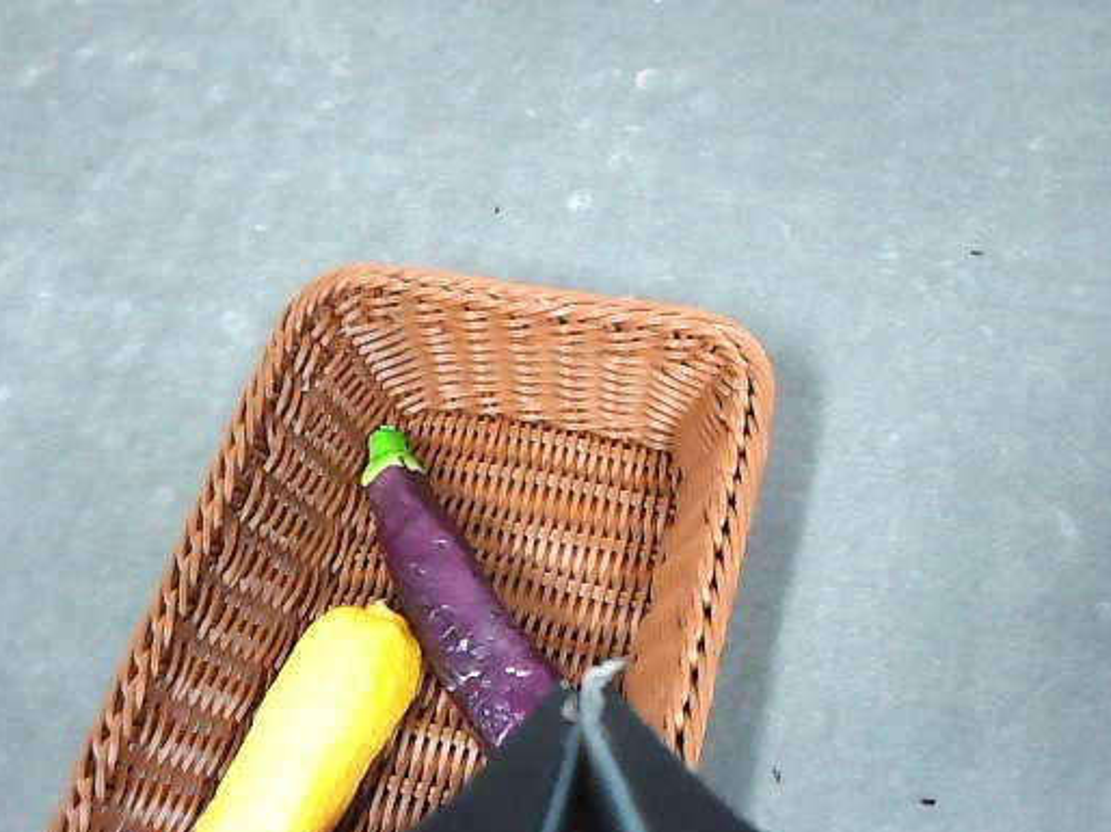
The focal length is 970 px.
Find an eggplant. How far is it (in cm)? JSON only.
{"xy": [483, 660], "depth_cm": 32.7}
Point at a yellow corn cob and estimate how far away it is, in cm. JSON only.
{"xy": [340, 696], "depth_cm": 31.9}
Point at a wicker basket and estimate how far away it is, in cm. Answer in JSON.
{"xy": [589, 431], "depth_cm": 40.5}
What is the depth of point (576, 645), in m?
0.370
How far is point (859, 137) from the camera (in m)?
0.473
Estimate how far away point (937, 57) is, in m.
0.489
